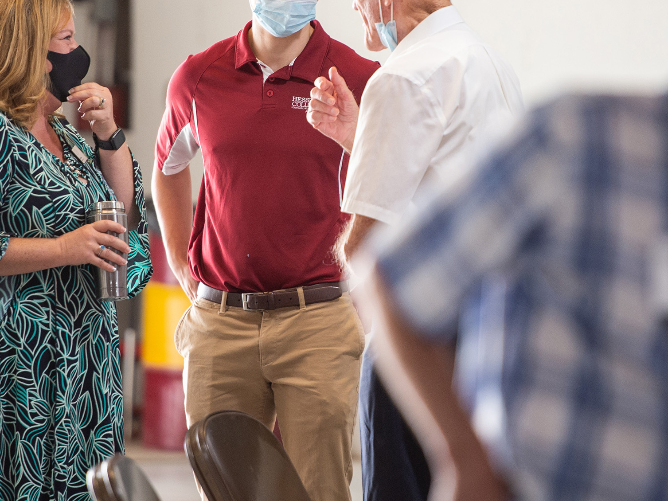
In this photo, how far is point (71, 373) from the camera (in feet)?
17.2

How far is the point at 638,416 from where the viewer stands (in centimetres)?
223

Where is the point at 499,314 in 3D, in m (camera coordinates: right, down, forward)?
(0.16, 0.06, 2.38)

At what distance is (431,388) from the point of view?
89.6 inches

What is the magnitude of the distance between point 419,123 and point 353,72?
181 cm

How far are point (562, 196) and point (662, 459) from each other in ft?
0.83

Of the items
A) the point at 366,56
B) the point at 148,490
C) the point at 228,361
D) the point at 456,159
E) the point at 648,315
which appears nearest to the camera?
the point at 648,315

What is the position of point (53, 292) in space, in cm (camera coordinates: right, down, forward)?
(-59, 9, 525)

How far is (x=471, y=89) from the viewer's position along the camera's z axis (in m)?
4.52

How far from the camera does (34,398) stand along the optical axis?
5.15 meters

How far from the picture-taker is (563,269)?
2.23 metres

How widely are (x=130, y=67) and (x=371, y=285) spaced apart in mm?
12385

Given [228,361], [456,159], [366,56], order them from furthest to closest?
[366,56] → [228,361] → [456,159]

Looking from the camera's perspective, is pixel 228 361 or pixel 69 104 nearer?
pixel 228 361

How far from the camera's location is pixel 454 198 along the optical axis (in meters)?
2.24

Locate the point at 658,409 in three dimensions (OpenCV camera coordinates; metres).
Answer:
(0.29, 0.14, 2.23)

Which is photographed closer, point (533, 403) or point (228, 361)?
point (533, 403)

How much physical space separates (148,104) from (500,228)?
1209 cm

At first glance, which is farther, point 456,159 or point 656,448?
point 456,159

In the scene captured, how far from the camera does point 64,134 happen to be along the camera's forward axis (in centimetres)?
559

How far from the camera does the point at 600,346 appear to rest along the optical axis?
2.24 metres

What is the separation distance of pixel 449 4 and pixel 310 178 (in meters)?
1.02

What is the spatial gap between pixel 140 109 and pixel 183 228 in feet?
25.1
